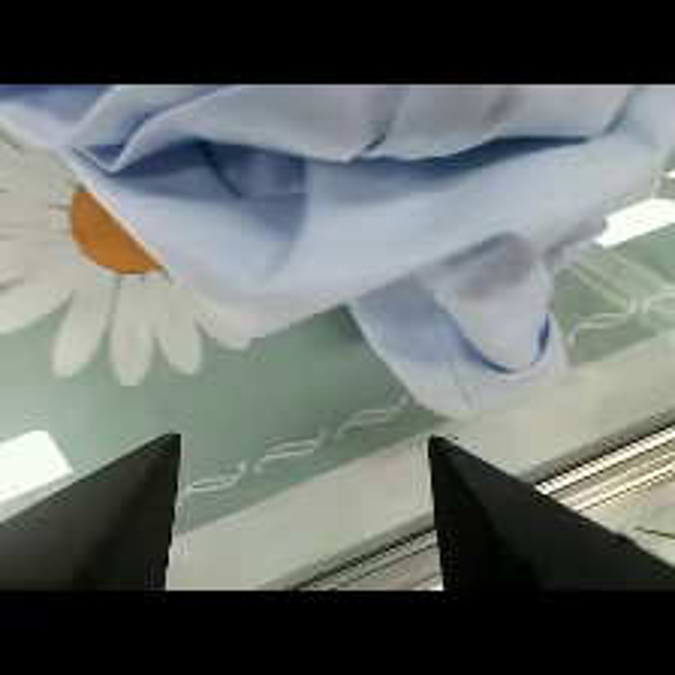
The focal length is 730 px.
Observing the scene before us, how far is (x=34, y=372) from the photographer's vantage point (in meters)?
0.24

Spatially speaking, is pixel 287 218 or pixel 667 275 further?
pixel 667 275

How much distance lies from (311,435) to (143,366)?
77 millimetres

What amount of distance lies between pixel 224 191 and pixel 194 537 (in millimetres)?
152

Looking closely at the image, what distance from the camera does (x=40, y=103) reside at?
204 mm

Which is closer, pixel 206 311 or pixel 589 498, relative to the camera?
pixel 206 311

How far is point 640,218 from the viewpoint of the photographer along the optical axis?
0.29 metres

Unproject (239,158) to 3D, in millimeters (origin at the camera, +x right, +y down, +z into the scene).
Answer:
(-24, -60, 228)

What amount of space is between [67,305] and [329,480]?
13.6cm

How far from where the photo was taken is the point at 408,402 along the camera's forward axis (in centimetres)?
30.2

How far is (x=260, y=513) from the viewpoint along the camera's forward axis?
1.015ft

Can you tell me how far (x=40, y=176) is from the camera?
0.704ft

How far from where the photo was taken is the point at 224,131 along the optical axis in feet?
0.71

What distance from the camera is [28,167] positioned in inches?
8.36

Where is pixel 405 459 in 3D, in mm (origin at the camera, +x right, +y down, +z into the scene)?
(40, 49, 318)

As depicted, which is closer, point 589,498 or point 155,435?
point 155,435

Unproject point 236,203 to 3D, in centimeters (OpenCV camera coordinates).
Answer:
(-2.5, -4.7, 23.3)

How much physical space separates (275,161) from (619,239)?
0.490 ft

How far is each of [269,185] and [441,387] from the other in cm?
11.9

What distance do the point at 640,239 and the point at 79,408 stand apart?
0.754 feet

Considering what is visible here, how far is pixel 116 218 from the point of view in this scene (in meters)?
0.23
